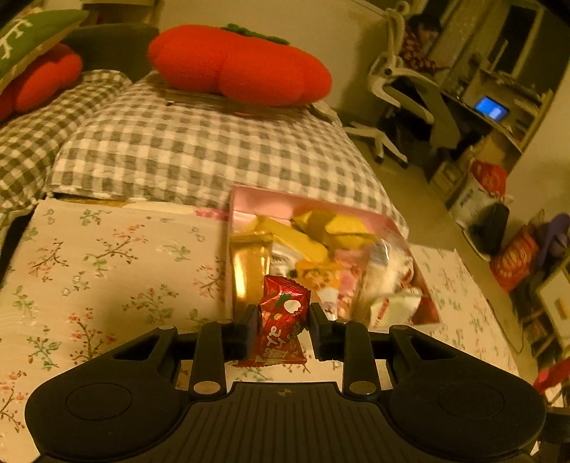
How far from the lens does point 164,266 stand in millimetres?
262

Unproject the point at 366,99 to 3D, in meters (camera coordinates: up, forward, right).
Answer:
(1.276, 1.994, 0.710)

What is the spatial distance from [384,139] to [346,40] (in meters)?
0.88

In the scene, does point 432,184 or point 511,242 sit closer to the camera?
point 511,242

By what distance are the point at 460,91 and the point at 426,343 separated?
2687 mm

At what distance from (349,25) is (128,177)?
2.13 metres

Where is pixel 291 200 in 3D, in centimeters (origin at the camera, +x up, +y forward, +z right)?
(6.2, 35.9, 0.9)

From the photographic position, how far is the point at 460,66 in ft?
5.16

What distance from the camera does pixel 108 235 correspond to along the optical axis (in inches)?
10.10

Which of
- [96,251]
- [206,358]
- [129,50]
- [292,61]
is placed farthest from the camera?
[129,50]

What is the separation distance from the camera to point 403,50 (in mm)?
1208

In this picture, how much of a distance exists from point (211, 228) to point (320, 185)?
0.552 ft

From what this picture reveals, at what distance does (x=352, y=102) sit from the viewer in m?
2.02

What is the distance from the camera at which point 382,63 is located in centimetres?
136.1

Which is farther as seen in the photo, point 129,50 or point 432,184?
point 432,184

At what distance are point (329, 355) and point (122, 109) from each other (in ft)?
1.43

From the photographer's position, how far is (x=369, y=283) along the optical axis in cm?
27.6

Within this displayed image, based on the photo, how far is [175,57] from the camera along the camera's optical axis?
1.023 ft

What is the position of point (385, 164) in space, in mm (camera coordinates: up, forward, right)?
(577, 1725, 711)

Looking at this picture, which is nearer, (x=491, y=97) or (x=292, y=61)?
(x=292, y=61)

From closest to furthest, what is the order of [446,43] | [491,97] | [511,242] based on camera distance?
[511,242]
[446,43]
[491,97]

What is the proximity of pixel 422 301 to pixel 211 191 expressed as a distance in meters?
0.32

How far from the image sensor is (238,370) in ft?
0.72
